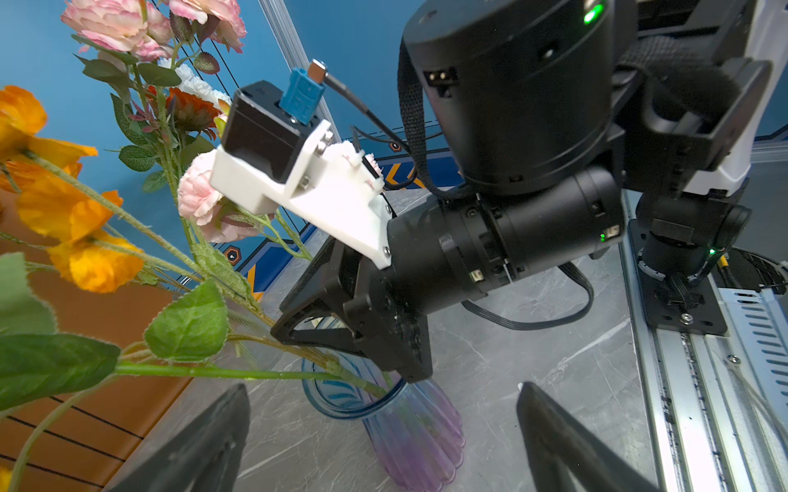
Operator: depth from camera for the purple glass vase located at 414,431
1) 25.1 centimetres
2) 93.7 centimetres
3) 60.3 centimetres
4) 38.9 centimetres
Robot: 1) 25.1 centimetres
